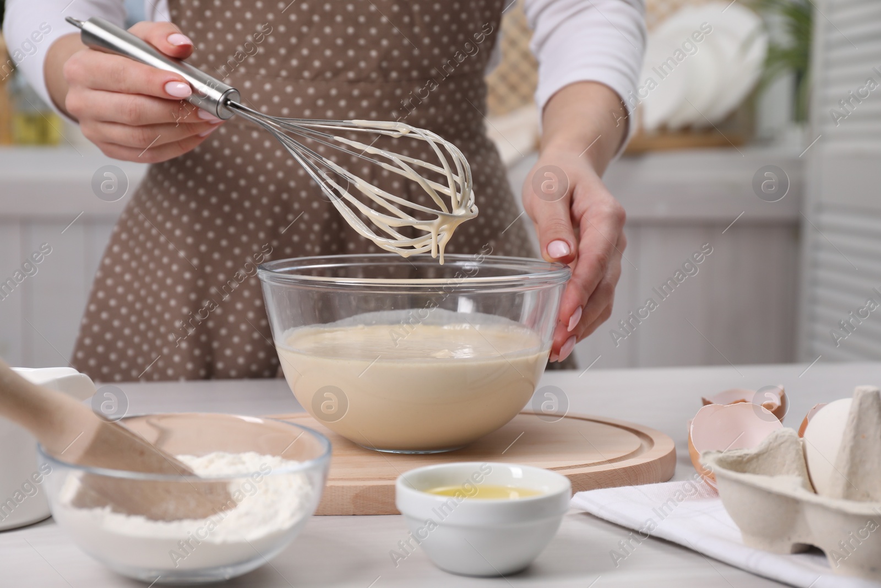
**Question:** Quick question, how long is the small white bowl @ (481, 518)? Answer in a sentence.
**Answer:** The length of the small white bowl @ (481, 518) is about 3.3 inches.

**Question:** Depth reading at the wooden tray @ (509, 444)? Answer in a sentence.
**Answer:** The estimated depth of the wooden tray @ (509, 444) from the camera is 35.3 inches.

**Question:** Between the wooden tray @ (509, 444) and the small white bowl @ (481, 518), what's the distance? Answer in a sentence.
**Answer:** The small white bowl @ (481, 518) lies at a distance from the wooden tray @ (509, 444) of about 8.6 inches.

